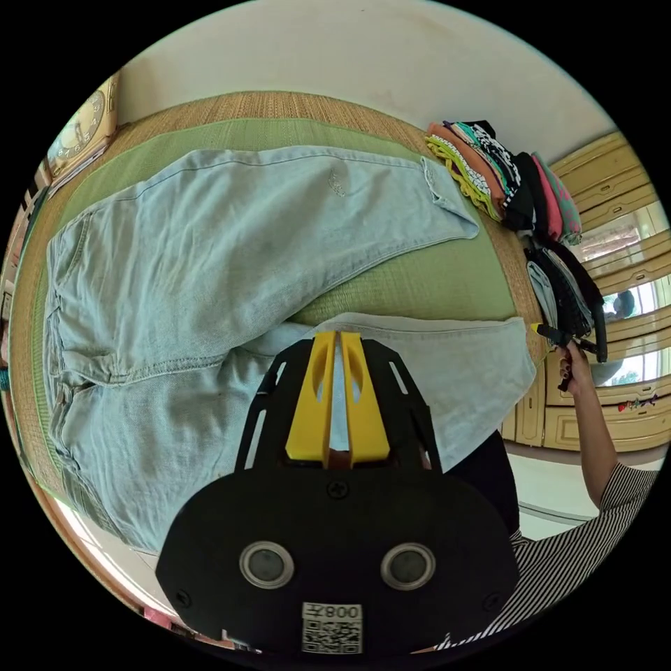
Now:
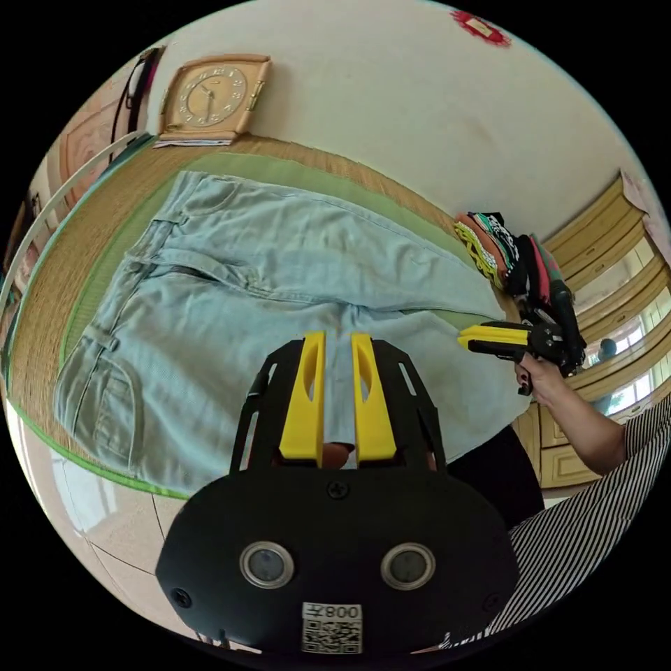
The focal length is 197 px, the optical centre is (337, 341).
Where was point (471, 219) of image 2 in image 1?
[448, 130]
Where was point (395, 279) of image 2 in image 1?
[298, 269]
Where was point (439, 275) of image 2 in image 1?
[395, 225]
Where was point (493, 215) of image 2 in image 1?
[478, 124]
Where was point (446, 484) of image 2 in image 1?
on the gripper
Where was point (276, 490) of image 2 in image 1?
on the gripper
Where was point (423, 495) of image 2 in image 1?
on the gripper
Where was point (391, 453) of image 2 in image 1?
on the gripper
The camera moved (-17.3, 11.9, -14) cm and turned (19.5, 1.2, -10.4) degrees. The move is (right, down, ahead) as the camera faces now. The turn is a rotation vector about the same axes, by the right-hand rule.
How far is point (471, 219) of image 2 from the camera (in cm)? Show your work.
Same point in image 1: (448, 130)
Lens distortion: too large to triangulate
Depth by eye ≈ 77.1 cm
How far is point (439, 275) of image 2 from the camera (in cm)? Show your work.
Same point in image 1: (395, 225)
Lens distortion: too large to triangulate
Depth by eye ≈ 51.6 cm
